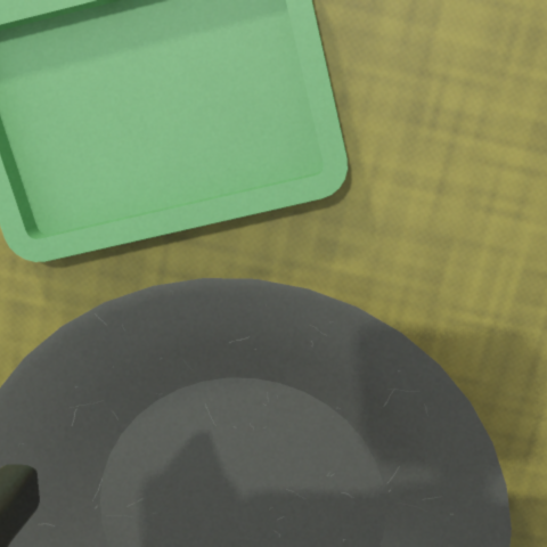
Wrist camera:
**Question:** Should the TCP slide left or right to align with the plate near (x=242, y=427)?
**Answer:** Left, judging by the image.

**Question:** What distance along the pointing axis separates the jaws from the surface at (x=539, y=417)?
**Answer:** 95 mm along the approach axis.

**Question:** Tell me which way, left or right, the TCP should go for the tray near (x=141, y=114).
**Answer:** Pretty sure it's left.

**Question:** How far to go forward till I'm level with the tray near (x=141, y=114)?
**Answer:** 93 mm or so.

**Question:** how far is the plate near (x=242, y=427) in front of gripper along the direction its pointing
**Answer:** It's 91 mm.

**Question:** Operator check: the surface at (x=407, y=410) left or right of TCP?
**Answer:** Right, I think.

**Question:** In the end effector frame, what up/down move lines me up with the tray near (x=141, y=114)?
**Answer:** You need 58 mm up.

